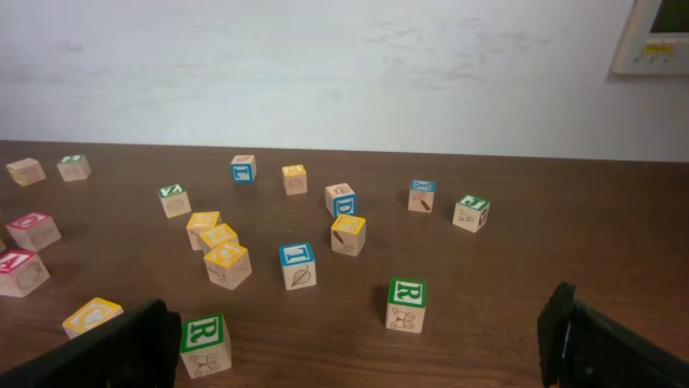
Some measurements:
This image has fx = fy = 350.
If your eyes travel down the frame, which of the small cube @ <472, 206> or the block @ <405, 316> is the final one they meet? the block
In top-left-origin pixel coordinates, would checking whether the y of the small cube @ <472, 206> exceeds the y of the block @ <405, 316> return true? no
